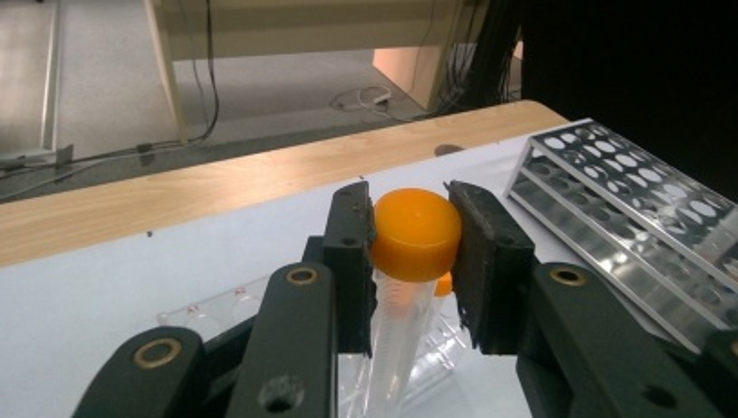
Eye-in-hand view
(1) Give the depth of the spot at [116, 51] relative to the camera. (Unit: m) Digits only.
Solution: 2.07
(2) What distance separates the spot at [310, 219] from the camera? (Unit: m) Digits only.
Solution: 0.35
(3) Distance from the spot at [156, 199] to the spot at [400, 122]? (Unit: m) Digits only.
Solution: 1.56
